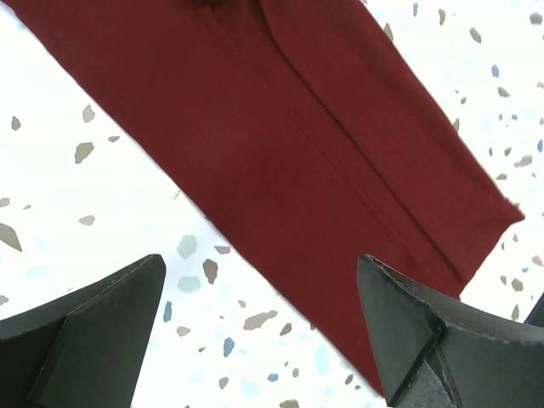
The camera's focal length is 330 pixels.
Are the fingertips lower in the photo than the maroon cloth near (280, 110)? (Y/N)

Y

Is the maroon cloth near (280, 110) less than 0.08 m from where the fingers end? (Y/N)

N

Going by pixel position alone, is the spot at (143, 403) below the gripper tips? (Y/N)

Y

